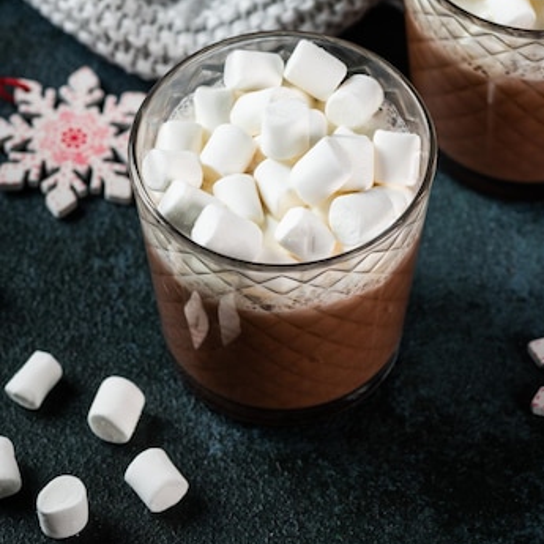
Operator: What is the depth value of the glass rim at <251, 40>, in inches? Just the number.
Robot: 22.0
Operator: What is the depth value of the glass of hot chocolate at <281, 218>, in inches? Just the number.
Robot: 20.4
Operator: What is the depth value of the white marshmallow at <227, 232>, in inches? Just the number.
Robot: 19.8
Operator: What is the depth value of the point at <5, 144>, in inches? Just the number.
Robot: 24.5
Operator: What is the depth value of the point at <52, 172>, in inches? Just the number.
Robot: 24.3
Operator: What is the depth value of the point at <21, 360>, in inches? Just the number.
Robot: 22.5
